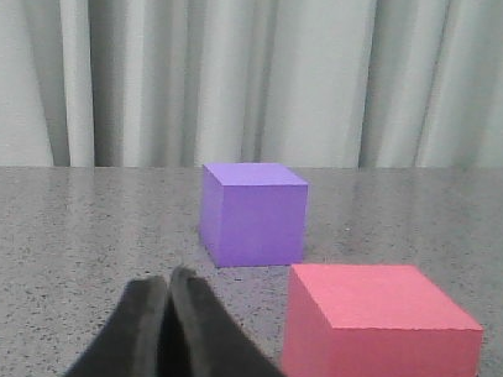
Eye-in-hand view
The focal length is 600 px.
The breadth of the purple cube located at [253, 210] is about 79 millimeters.
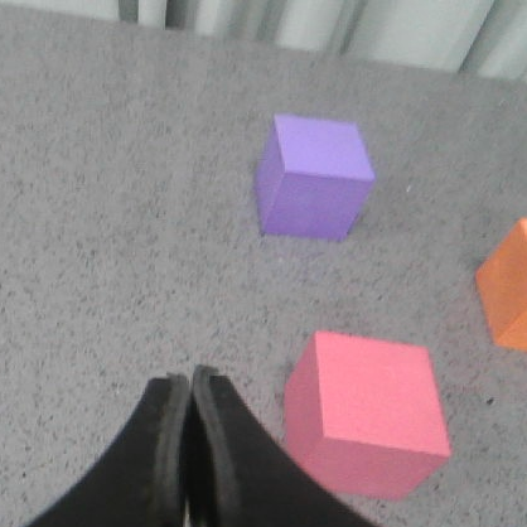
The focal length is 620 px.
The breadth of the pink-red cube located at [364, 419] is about 83 millimeters.
